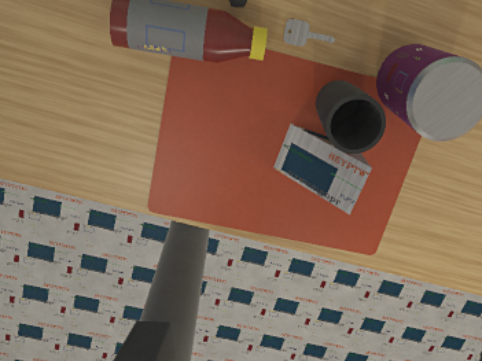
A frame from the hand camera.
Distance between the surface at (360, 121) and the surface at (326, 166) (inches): 2.3in
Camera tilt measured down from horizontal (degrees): 68 degrees
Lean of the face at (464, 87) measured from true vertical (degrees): 90 degrees
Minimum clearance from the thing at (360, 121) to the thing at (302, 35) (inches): 1.5in
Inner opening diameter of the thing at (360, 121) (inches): 1.9in
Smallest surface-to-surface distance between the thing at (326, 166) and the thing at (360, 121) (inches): 0.5in
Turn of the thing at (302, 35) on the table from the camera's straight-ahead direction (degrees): 81 degrees
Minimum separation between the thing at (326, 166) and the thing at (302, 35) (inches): 3.2in
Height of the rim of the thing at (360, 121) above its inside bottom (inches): 3.6in
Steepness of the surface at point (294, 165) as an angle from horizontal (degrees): 41 degrees
